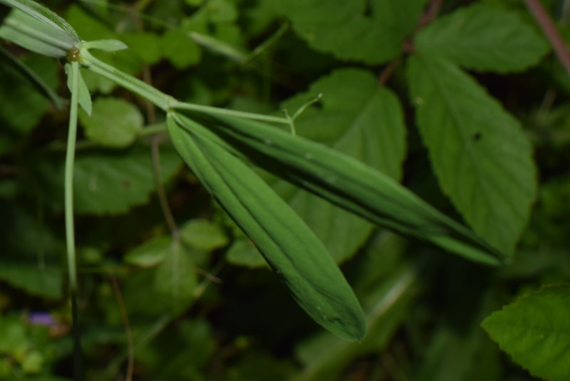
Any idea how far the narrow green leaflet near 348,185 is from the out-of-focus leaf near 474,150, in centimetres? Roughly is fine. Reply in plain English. Between the narrow green leaflet near 348,185 and the out-of-focus leaf near 474,150, the distance is 13 centimetres.
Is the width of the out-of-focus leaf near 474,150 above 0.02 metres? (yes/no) Yes
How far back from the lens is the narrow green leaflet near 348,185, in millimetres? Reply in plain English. The camera is separated from the narrow green leaflet near 348,185 by 182 millimetres.
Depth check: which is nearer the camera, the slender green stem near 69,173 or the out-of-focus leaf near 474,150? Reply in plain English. Between the slender green stem near 69,173 and the out-of-focus leaf near 474,150, the one that comes first in depth is the slender green stem.
